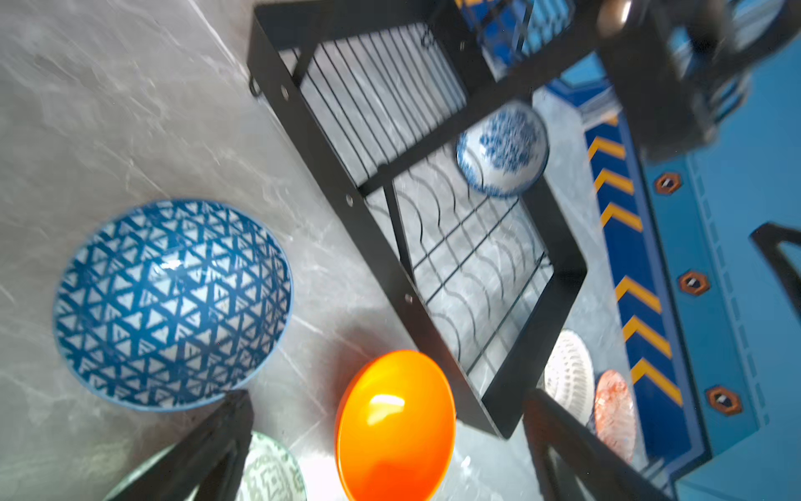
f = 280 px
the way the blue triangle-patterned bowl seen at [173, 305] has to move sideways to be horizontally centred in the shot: right.
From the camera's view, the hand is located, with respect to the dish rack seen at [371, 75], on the right.
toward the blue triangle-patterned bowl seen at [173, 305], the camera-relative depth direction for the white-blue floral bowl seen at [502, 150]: closer
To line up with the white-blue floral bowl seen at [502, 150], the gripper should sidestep right.
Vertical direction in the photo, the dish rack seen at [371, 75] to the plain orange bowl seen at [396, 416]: down.
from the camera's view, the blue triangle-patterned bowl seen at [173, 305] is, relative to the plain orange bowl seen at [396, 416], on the left.
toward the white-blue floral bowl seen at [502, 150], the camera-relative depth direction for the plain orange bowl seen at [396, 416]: farther
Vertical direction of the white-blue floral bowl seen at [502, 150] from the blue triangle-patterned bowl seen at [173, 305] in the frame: up
